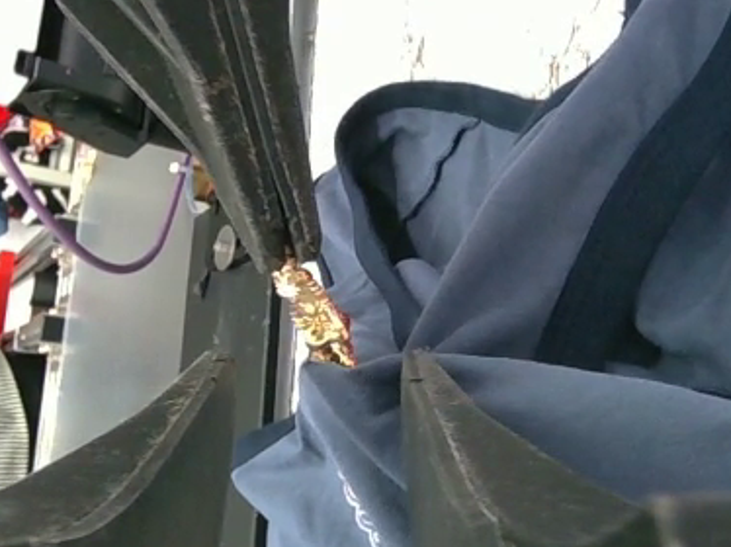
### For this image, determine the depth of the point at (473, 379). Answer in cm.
~14 centimetres

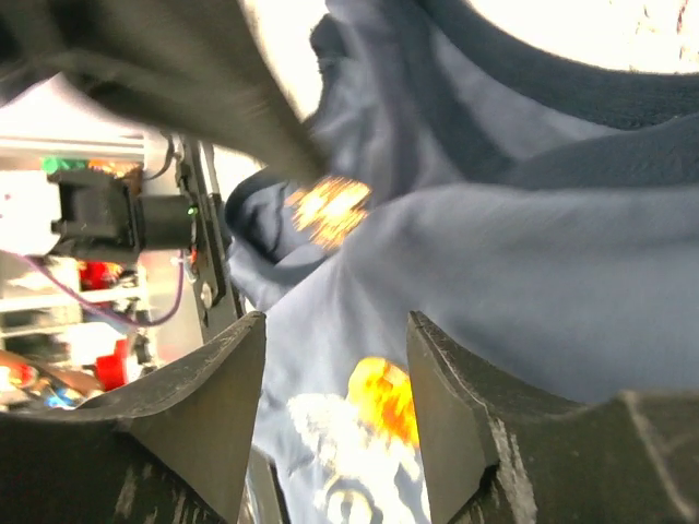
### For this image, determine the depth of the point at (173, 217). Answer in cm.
~46 centimetres

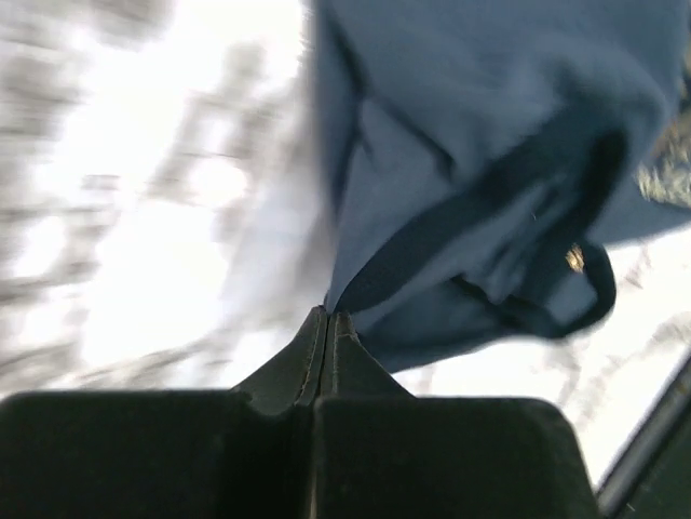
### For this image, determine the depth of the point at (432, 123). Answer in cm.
~20 centimetres

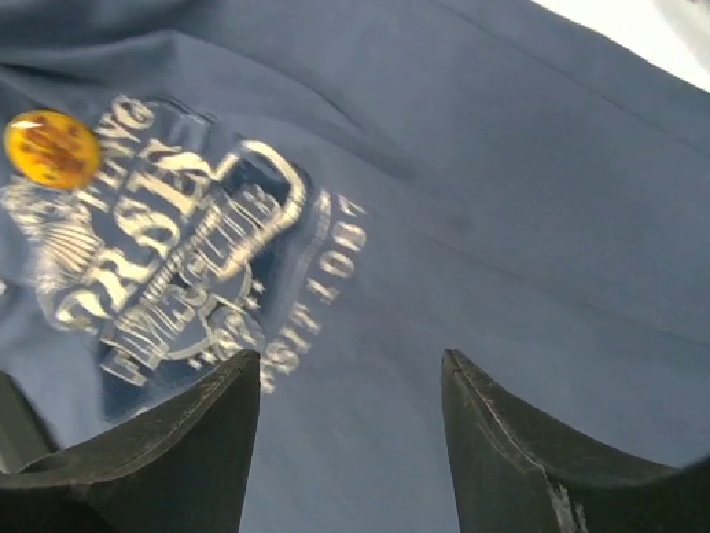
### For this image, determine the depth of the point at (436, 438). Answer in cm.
~27 centimetres

